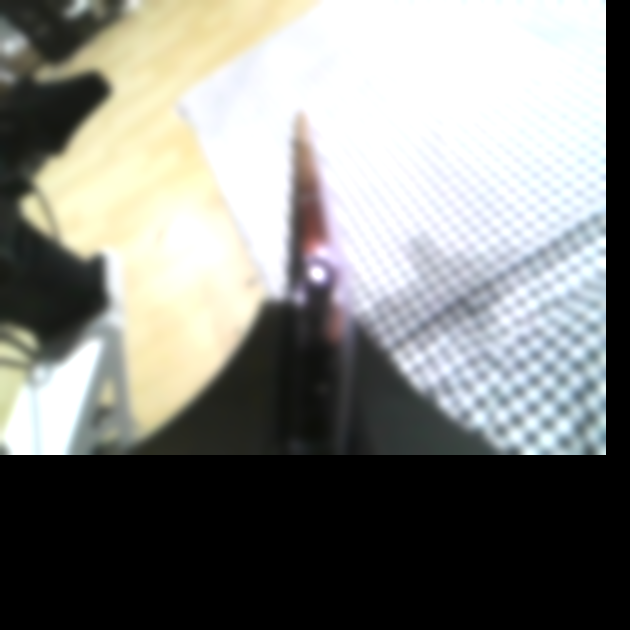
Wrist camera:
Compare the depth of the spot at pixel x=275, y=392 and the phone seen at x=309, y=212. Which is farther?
the phone seen at x=309, y=212
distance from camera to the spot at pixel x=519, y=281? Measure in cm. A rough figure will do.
64 centimetres
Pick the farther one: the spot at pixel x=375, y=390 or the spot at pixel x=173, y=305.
the spot at pixel x=173, y=305
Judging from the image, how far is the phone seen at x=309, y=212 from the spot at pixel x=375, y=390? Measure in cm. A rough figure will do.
4 centimetres
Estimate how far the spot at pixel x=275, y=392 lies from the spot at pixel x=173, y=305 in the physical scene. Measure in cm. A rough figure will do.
153 centimetres
